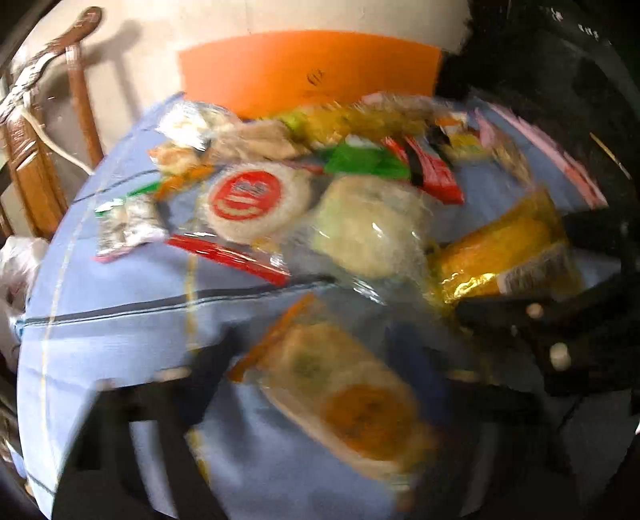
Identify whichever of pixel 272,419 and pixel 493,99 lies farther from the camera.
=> pixel 493,99
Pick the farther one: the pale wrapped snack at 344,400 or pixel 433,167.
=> pixel 433,167
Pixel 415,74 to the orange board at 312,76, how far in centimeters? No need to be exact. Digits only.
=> 14
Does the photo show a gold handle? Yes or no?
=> no
